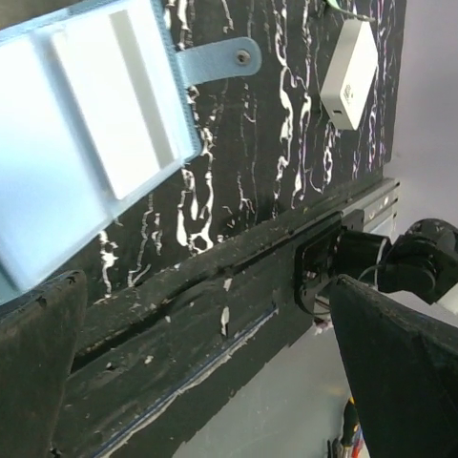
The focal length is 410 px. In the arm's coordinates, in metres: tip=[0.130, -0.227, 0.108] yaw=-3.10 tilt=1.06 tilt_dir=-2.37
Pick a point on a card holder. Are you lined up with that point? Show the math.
Card holder: at (7, 172)
Where the gripper would land if lowered straight down: (65, 242)
Gap right in the picture ≈ -0.025 m
Gap up in the picture ≈ 0.036 m
Picture right, in the arm's axes = (cos(yaw), sin(yaw)) = (cos(-3.10), sin(-3.10)) = (-0.999, -0.042)
Picture up, in the arm's axes = (-sin(yaw), cos(yaw)) = (0.042, -0.999)
Move = gap right × picture right + gap up × picture up = -0.025 × (-0.999, -0.042) + 0.036 × (0.042, -0.999) = (0.026, -0.035) m
New position = tip + move = (0.130, -0.227) + (0.026, -0.035) = (0.156, -0.262) m
Length of the move = √(0.026² + (-0.035)²) = 0.044 m
Lined up (within 0.02 m)? 0.044 ≥ 0.02, so no
